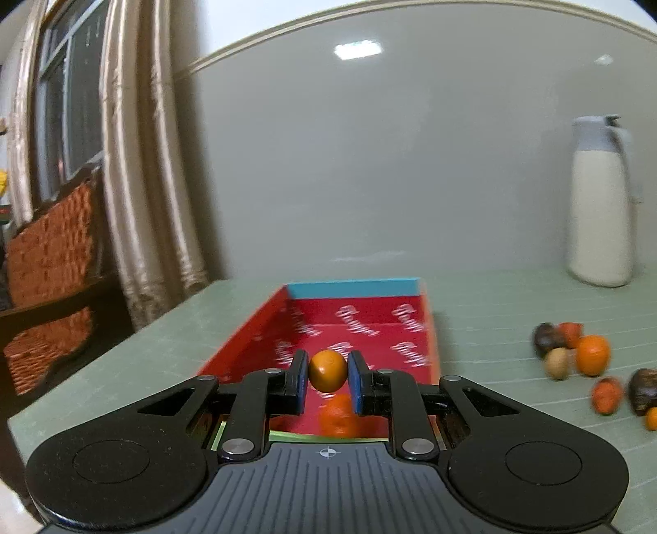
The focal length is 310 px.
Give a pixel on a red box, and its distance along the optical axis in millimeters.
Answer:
[361,325], 370 millimeters

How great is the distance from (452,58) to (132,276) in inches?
31.46

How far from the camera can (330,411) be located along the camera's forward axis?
0.192 metres

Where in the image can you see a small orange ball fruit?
(327, 371)

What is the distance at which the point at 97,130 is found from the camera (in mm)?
1066

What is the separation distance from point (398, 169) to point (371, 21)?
12.47 inches

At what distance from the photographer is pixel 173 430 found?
6.1 cm

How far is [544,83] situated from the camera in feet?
1.180

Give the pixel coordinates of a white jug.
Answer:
(602, 206)

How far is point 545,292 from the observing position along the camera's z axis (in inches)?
14.53

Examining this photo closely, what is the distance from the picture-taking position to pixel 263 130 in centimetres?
57.3

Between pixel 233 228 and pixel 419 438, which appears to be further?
pixel 233 228

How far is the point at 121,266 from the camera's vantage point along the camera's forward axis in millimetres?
590

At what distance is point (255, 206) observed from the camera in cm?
63.7

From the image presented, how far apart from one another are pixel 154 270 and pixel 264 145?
1.193 feet

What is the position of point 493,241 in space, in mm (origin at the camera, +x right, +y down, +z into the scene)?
(302, -76, 498)

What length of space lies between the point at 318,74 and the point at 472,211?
39.2cm

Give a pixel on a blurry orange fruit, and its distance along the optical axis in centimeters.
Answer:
(339,413), 18.8 centimeters

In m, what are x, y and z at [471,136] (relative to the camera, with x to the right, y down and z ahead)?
(0.253, -0.258, 0.451)

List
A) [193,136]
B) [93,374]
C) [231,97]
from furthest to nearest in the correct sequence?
[193,136]
[231,97]
[93,374]

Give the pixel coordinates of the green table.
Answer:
(493,296)

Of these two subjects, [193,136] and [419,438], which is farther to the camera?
[193,136]
